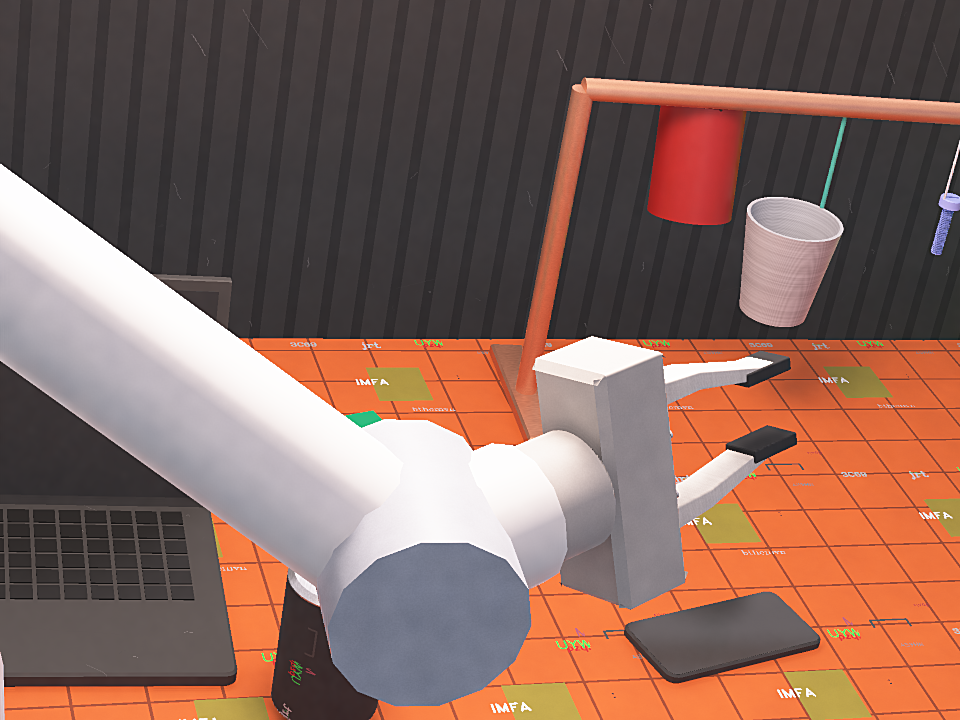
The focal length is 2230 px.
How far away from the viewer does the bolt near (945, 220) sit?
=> 1.93 m.
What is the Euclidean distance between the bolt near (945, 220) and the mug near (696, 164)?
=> 0.24 m.
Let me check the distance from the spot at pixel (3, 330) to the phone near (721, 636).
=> 0.78 m.
